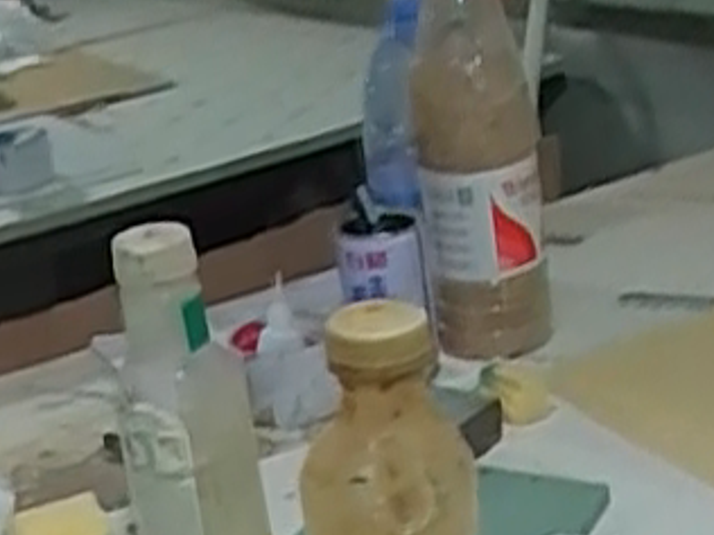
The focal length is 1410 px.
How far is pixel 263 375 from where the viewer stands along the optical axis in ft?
3.197

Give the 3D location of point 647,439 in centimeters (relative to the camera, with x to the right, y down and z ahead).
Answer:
(18.2, 10.7, 88.5)

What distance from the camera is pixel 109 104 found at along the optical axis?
2.127 metres

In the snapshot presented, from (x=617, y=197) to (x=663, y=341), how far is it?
0.351 meters

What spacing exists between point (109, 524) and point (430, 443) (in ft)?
1.103

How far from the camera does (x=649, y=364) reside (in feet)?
3.349

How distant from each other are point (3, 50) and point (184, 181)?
2.344ft

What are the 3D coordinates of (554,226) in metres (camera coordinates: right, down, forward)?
(0.183, -0.038, 1.306)

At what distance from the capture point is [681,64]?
64.31 inches

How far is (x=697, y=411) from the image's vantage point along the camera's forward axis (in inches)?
36.63

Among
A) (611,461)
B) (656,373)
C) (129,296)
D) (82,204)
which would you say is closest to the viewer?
(129,296)

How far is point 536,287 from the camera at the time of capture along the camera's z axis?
106.6 cm

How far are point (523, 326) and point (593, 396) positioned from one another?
0.119 m

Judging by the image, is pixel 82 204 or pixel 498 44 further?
pixel 82 204

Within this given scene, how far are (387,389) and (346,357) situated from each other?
0.066ft

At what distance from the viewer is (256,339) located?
1.024 m

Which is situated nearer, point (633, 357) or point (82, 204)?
point (633, 357)

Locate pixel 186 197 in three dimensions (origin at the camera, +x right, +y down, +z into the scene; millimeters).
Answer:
(-199, -81, 1638)

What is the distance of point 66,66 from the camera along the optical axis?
2.272 metres

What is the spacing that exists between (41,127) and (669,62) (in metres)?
0.748

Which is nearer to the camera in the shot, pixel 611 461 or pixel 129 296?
pixel 129 296

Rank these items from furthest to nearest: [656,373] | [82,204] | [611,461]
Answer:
[82,204] → [656,373] → [611,461]

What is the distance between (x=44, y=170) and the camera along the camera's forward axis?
5.399 ft
